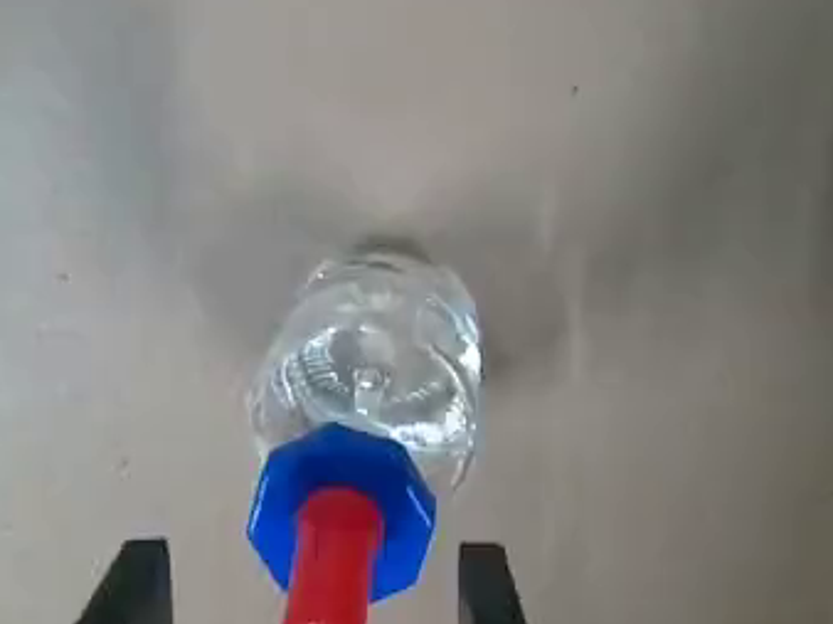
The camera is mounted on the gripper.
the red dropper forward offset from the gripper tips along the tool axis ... 1.4 cm
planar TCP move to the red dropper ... right 0.2 cm, up 0.5 cm
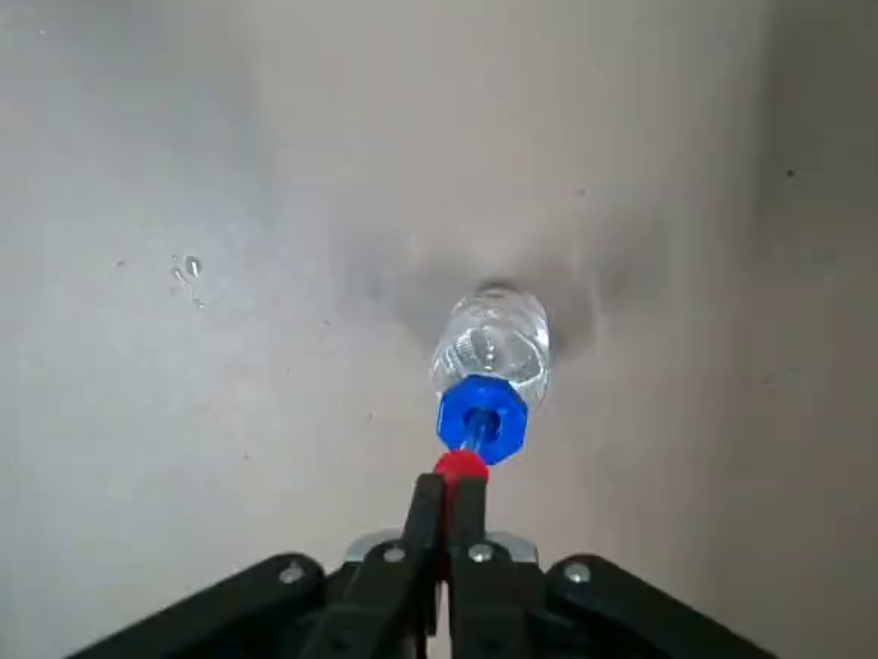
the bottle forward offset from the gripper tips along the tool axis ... 10.2 cm
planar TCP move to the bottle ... right 1.1 cm, up 1.8 cm
